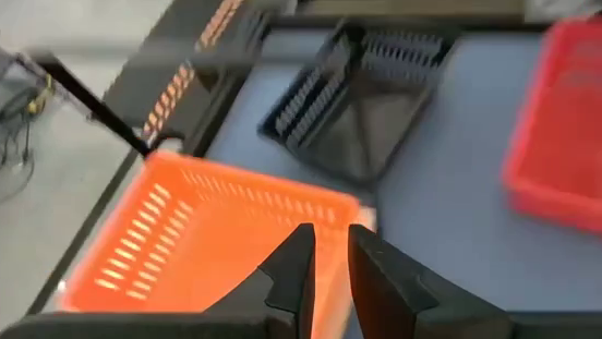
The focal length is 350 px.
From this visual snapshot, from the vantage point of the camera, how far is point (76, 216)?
155.4 centimetres

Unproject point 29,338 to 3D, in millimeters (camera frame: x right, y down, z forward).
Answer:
(-27, 17, 35)

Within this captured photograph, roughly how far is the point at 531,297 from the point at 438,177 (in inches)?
4.15

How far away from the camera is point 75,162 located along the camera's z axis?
1.750m

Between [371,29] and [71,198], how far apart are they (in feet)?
5.659

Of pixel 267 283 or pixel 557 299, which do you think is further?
pixel 557 299

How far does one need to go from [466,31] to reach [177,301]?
36.0cm

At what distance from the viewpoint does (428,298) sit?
0.201 feet

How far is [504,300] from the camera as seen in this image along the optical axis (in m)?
0.228

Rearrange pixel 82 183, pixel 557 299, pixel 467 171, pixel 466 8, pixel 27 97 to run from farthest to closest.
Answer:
1. pixel 27 97
2. pixel 82 183
3. pixel 466 8
4. pixel 467 171
5. pixel 557 299

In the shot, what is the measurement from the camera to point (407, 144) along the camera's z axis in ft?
1.021

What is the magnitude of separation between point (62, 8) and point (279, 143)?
315.1 centimetres

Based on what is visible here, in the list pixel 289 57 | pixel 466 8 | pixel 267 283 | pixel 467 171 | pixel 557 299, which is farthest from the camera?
pixel 289 57

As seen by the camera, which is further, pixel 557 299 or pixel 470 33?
pixel 470 33

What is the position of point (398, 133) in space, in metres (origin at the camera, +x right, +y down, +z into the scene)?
(0.086, -0.031, 0.311)

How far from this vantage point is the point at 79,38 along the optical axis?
233.2 cm

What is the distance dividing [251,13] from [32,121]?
2213 millimetres

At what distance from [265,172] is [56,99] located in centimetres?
231.0

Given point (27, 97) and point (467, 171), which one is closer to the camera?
point (467, 171)

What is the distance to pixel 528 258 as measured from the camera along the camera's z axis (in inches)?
9.31

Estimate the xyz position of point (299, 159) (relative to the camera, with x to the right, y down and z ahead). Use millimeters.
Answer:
(-2, -9, 328)

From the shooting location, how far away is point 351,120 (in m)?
0.339

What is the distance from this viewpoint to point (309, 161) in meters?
0.321
